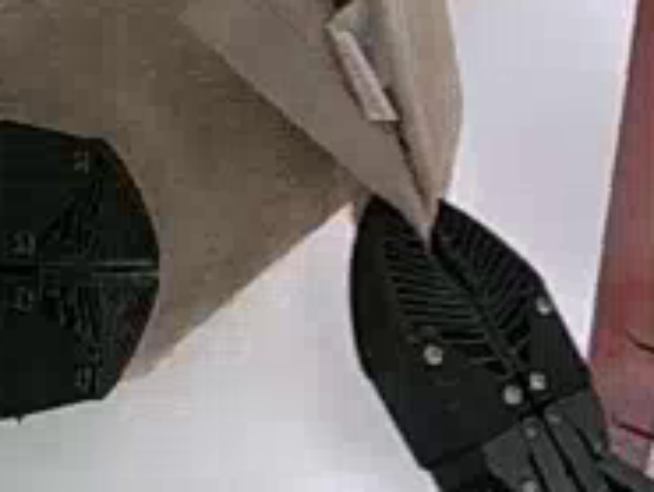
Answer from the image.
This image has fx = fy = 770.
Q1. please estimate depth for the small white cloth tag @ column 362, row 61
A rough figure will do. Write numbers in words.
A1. Twenty centimetres

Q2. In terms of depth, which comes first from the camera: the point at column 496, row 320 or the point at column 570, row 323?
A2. The point at column 496, row 320

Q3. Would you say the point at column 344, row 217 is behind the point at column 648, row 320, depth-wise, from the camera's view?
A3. No

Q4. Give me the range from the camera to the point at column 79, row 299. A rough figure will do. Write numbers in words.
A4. Seventeen centimetres

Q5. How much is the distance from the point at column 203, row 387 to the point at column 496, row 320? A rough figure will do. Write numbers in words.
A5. Twenty centimetres

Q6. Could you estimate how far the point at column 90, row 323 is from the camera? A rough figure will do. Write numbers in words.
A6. Seventeen centimetres

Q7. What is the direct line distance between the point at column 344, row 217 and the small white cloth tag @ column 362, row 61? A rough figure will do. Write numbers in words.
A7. Twenty-one centimetres

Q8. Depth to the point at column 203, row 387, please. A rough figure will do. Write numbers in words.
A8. Thirty-eight centimetres

